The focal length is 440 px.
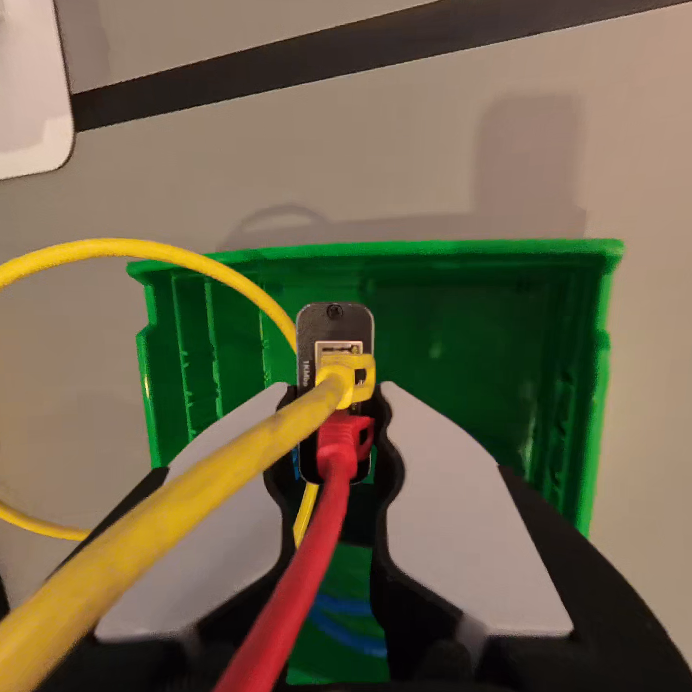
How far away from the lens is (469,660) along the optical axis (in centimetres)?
5.3

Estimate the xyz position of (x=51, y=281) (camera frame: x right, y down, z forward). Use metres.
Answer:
(-0.250, -0.048, 0.382)

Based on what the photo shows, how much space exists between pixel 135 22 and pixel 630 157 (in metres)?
0.315

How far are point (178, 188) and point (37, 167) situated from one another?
13.0 centimetres

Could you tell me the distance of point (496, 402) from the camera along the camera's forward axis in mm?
264

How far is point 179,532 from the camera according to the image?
56 mm

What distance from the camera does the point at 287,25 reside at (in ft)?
0.949

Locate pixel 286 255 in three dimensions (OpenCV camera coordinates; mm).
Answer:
(-25, -35, 190)

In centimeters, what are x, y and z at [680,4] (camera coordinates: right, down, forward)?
(14.9, -14.7, 22.6)

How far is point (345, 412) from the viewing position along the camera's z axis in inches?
4.68

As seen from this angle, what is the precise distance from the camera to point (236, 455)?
2.69 inches

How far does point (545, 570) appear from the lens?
0.067 m

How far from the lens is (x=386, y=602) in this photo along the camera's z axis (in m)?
0.067

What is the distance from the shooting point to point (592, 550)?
0.234 feet
